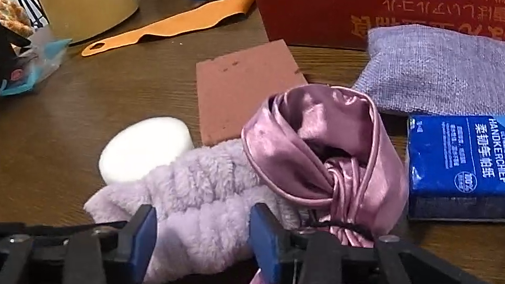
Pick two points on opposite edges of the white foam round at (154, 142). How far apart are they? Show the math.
Physical size ≈ 5.9 cm
Endpoints: (100, 171), (186, 125)
Apparent size = √((186 − 100)² + (171 − 125)²) = 98 px
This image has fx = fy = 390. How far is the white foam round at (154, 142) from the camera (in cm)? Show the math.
Depth = focal length × physical size / apparent size = 390 × 5.9 / 98 = 23.5 cm
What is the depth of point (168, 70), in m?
0.383
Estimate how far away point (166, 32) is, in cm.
46.1
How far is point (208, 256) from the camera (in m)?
0.154
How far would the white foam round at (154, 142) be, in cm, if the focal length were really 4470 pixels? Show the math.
Depth = focal length × physical size / apparent size = 4470 × 5.9 / 98 = 269.1 cm
